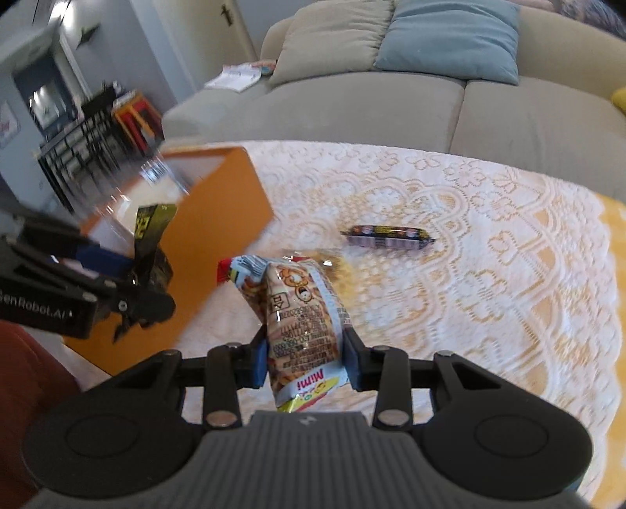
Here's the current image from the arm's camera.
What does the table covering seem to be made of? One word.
Lace
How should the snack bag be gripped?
Gently, to avoid crushing it
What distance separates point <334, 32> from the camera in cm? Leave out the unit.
78.6
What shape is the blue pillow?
Roughly rectangular
